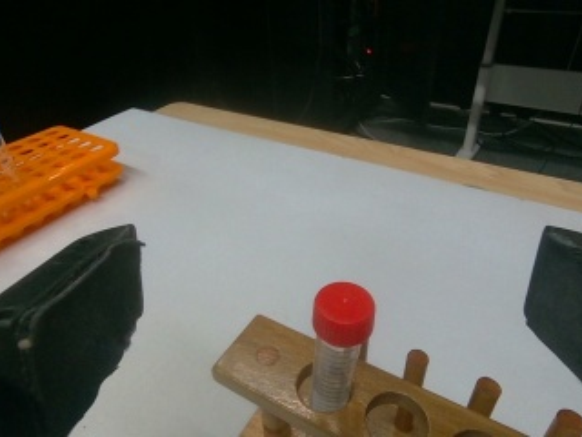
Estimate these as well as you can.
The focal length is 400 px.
What's the camera's distance to the wooden rack at (271, 363)? Measure in inches. No need to be exact.
Answer: 7 inches
What's the distance to the point at (275, 106) from the camera position? Measure in inches. No need to be exact.
Answer: 68 inches
What's the depth of the point at (568, 139) in this frame? Measure in inches. No need to be exact.
Answer: 71 inches
Straight-line distance, the wooden rack at (271, 363) to the point at (526, 44)? Measure in inches. No need to be exact.
Answer: 75 inches
